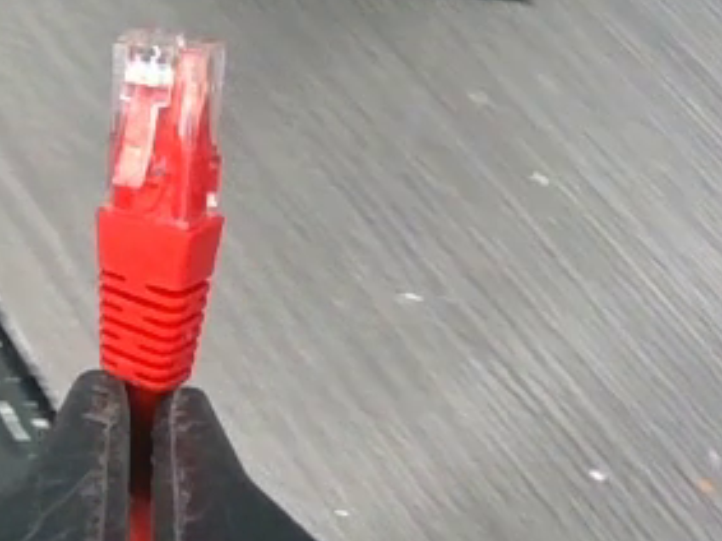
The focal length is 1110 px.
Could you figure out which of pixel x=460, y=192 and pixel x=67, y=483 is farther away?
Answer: pixel x=460, y=192
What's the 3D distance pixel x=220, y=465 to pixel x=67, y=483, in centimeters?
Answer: 1.5 centimetres
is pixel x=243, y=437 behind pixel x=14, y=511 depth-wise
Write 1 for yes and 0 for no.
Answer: 1
